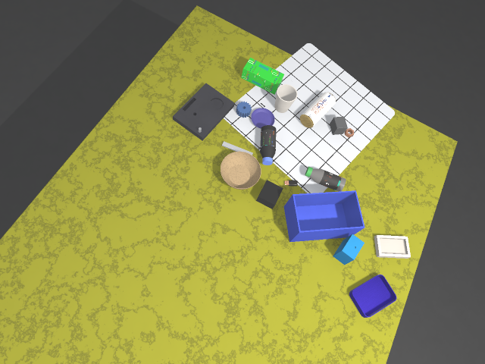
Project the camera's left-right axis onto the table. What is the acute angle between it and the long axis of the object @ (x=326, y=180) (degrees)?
21
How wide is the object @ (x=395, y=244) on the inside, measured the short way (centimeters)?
5
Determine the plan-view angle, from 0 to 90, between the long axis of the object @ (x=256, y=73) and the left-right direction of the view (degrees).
26
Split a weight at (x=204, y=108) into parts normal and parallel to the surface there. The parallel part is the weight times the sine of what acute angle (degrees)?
0
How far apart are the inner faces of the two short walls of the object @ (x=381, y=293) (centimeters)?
11
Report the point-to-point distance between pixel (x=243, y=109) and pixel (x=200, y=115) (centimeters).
14
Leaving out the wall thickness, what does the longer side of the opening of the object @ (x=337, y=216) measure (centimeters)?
18
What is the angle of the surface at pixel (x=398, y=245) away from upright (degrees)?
90
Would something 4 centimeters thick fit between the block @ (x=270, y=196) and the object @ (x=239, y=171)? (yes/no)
No.
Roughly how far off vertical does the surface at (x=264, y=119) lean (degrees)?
90
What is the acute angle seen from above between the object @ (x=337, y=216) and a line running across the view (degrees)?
7
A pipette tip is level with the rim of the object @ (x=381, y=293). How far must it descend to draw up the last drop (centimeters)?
2
